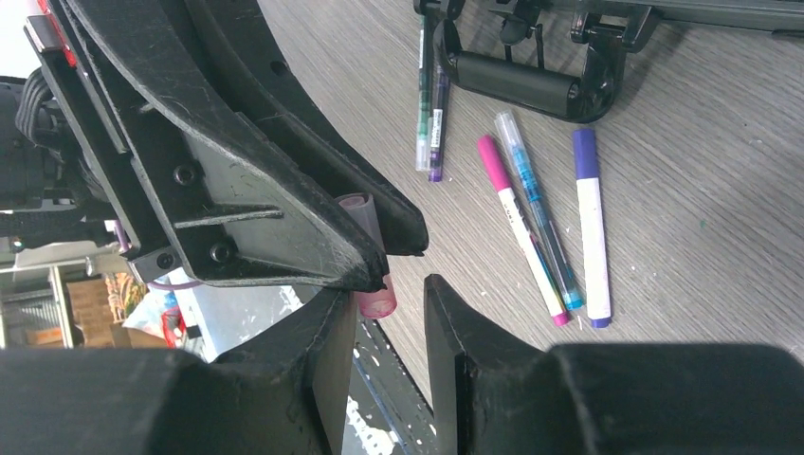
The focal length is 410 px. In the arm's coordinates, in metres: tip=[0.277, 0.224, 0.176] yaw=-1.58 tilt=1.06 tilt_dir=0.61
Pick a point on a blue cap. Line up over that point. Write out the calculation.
Blue cap: pixel (587, 171)
Where the gripper would land: (574, 245)
Offset right in the picture ≈ 0.011 m
Offset up in the picture ≈ 0.047 m
Picture right, in the arm's axes = (cos(yaw), sin(yaw)) = (cos(-1.58), sin(-1.58)) = (-0.009, -1.000)
Picture up, in the arm's axes = (-sin(yaw), cos(yaw)) = (1.000, -0.009)
Move = offset right × picture right + offset up × picture up = 0.011 × (-0.009, -1.000) + 0.047 × (1.000, -0.009) = (0.047, -0.011) m
Goal = tip + move = (0.277, 0.224) + (0.047, -0.011) = (0.324, 0.213) m
Length of the move = √(0.047² + (-0.011)²) = 0.048 m
Lined up before moving (within 0.02 m)? 0.048 ≥ 0.02, so no
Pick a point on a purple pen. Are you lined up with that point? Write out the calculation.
Purple pen: pixel (442, 84)
Where the gripper would land: (574, 245)
Offset right in the picture ≈ -0.103 m
Offset up in the picture ≈ 0.119 m
Picture right, in the arm's axes = (cos(yaw), sin(yaw)) = (cos(-1.58), sin(-1.58)) = (-0.009, -1.000)
Picture up, in the arm's axes = (-sin(yaw), cos(yaw)) = (1.000, -0.009)
Move = offset right × picture right + offset up × picture up = -0.103 × (-0.009, -1.000) + 0.119 × (1.000, -0.009) = (0.120, 0.102) m
Goal = tip + move = (0.277, 0.224) + (0.120, 0.102) = (0.397, 0.326) m
Length of the move = √(0.120² + 0.102²) = 0.157 m
Lined up (within 0.02 m)? 0.157 ≥ 0.02, so no
